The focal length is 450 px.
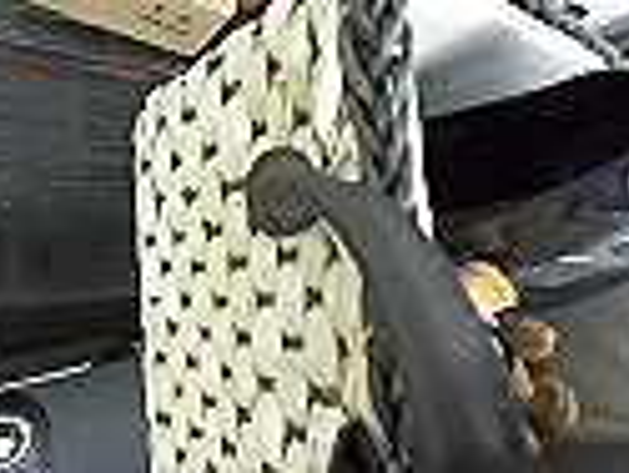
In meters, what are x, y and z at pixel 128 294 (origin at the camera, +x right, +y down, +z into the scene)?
(-0.330, 0.103, 0.790)

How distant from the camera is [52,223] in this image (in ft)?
2.381

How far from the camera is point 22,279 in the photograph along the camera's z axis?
693 mm

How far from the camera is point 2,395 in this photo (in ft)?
1.482

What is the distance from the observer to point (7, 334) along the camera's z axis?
0.675 meters

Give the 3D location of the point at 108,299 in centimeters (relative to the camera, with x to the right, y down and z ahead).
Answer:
(-35.7, 10.9, 76.9)

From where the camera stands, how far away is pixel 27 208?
70.5 centimetres

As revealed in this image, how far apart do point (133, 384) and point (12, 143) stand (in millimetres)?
447

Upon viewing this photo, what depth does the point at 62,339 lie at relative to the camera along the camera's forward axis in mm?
719

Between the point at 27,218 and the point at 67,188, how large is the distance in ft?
0.258

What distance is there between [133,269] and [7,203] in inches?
8.52

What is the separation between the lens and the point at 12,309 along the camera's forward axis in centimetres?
68.2

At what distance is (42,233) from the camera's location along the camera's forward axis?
2.346 ft

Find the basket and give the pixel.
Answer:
(254, 289)

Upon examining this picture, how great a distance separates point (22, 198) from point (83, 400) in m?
0.378
